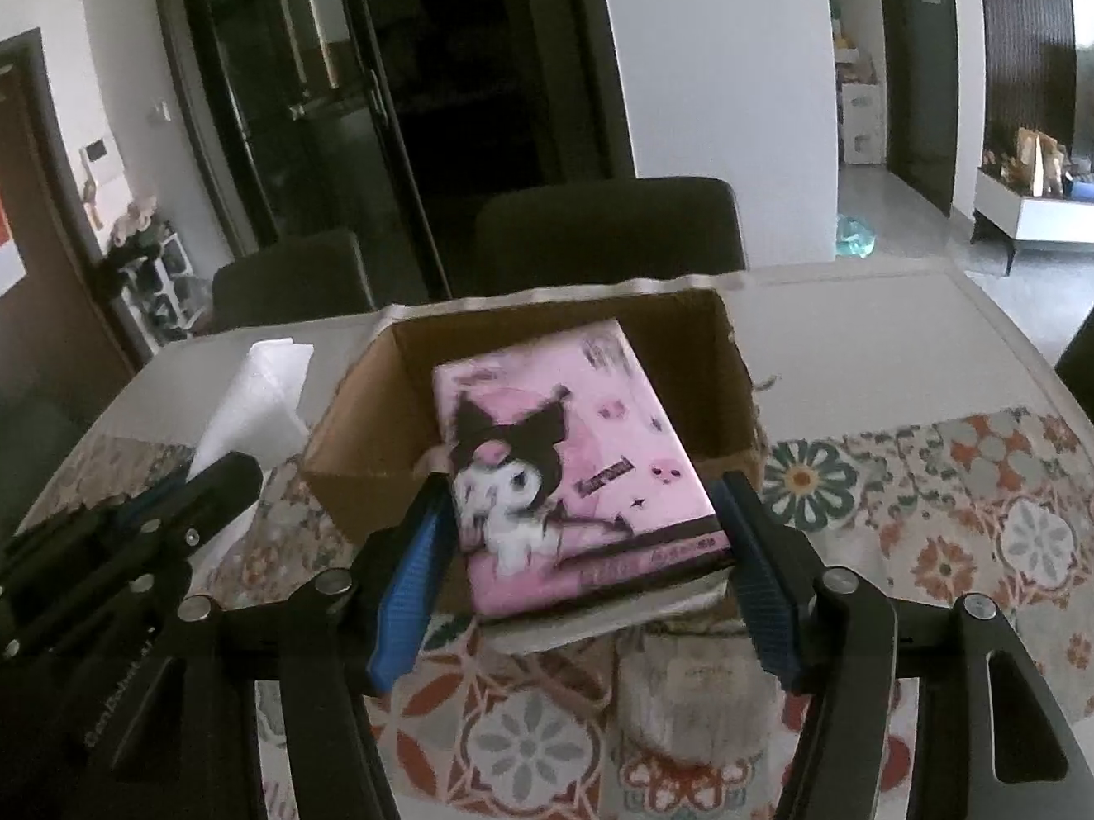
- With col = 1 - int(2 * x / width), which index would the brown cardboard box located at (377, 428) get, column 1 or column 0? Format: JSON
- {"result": "column 1"}
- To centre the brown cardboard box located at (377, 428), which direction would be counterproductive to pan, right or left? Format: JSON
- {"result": "right"}
